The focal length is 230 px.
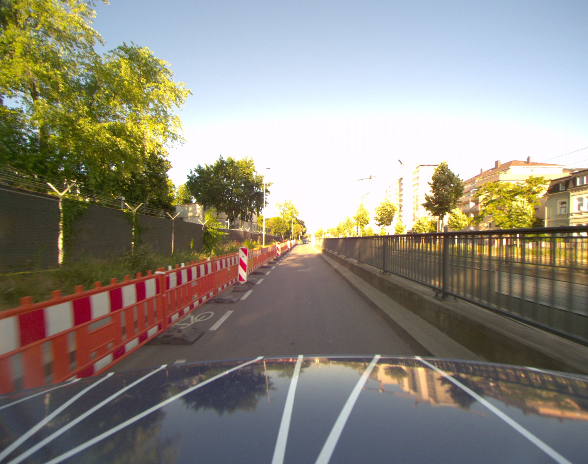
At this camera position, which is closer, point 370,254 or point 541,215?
point 370,254

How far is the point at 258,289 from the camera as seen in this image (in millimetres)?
7468

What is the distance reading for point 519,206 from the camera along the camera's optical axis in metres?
22.8

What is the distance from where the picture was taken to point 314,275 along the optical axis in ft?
32.3

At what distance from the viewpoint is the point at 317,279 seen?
8921 mm

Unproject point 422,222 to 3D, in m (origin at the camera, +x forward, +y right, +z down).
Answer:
(42.30, 24.45, -1.77)

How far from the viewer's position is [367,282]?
651 centimetres

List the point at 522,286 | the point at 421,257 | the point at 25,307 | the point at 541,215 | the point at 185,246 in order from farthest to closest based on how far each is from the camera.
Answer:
the point at 541,215, the point at 185,246, the point at 522,286, the point at 25,307, the point at 421,257

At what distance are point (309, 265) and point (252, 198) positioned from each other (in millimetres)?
32900

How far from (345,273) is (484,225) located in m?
58.3

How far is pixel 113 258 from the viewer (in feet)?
25.4

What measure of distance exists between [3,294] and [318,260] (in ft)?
45.3

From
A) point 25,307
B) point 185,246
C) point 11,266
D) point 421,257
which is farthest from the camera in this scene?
point 185,246

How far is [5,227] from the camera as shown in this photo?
5067mm

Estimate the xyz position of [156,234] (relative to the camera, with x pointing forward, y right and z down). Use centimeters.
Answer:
(995, -587, 13)

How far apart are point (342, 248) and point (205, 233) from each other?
834cm

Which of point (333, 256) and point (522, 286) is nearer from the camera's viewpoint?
point (522, 286)

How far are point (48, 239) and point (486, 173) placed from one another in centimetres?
7377

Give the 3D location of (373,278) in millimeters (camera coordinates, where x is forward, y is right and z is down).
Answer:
(6023, 2154, 1283)

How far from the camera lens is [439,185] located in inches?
530

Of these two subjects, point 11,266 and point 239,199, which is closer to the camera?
point 11,266

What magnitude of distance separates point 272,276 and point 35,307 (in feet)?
22.7

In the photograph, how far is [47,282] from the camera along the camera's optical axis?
5.20m
